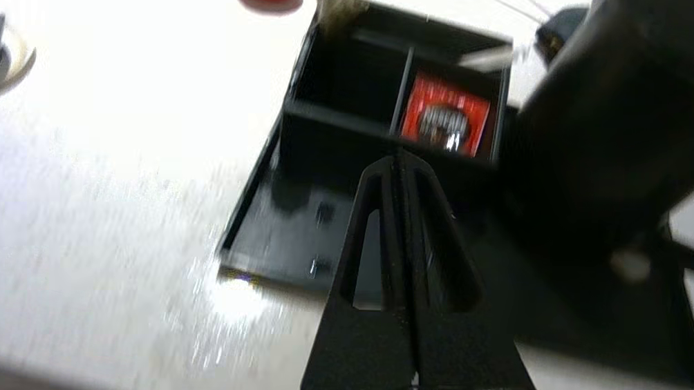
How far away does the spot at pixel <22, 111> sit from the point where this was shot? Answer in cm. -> 35.6 cm.
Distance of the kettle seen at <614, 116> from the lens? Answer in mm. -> 258 mm.
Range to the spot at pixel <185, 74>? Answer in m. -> 0.402 m.
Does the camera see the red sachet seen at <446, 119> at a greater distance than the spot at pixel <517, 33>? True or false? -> False.
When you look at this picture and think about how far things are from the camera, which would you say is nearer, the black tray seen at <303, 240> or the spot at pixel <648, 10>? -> The spot at pixel <648, 10>.
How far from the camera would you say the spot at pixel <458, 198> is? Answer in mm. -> 342 mm.
